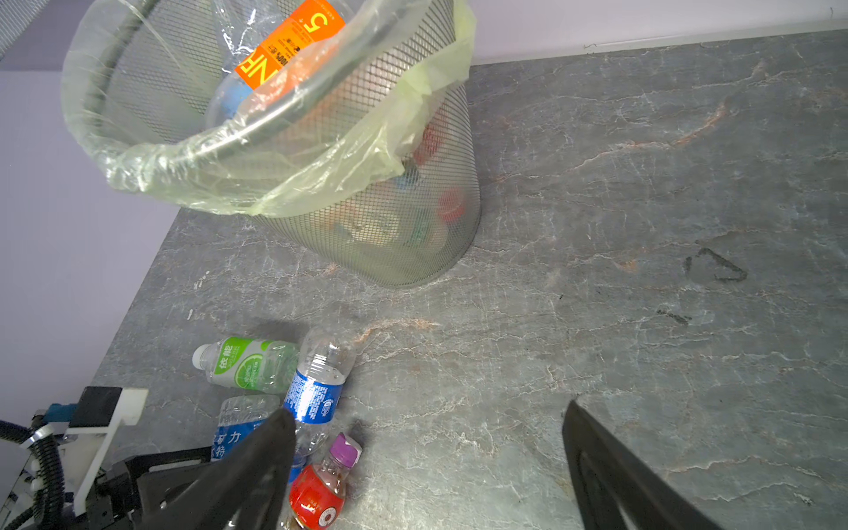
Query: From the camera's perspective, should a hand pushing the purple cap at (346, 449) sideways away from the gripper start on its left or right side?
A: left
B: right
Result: B
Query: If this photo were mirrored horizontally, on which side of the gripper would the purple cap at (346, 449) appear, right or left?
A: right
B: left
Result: A
